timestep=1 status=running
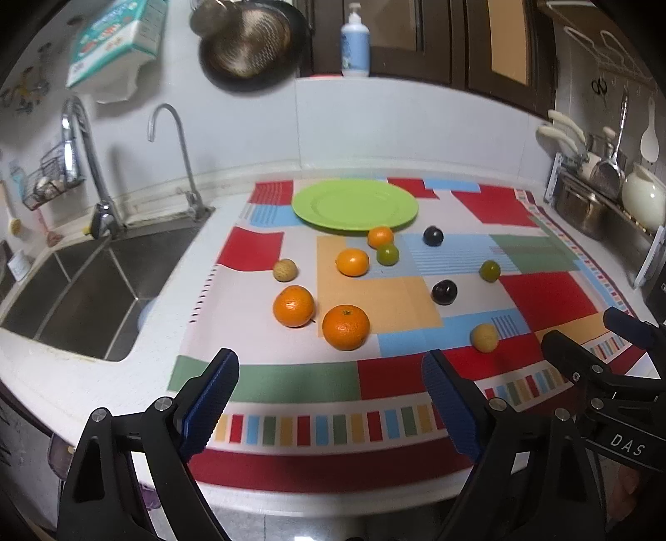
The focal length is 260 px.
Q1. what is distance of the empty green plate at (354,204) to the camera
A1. 43.8 cm

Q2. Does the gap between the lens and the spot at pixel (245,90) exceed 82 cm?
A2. no

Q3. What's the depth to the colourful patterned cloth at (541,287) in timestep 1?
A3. 27.0 cm

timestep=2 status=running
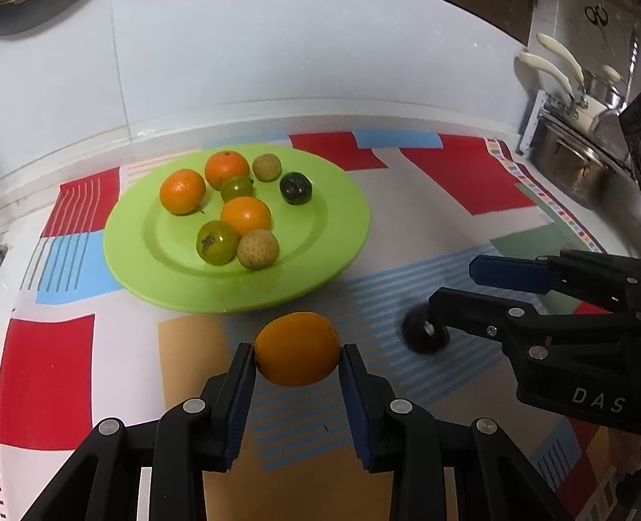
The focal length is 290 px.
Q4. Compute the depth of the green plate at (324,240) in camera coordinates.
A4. 20.7 cm

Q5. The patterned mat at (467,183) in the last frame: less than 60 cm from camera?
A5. yes

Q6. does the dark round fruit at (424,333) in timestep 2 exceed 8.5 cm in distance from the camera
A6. yes

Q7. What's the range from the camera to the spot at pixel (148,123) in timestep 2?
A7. 26.3 cm

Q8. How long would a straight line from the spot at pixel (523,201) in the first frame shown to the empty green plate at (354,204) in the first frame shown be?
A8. 46.7 cm

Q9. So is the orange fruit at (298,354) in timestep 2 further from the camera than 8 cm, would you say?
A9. yes

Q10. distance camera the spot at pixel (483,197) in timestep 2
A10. 31.6 cm

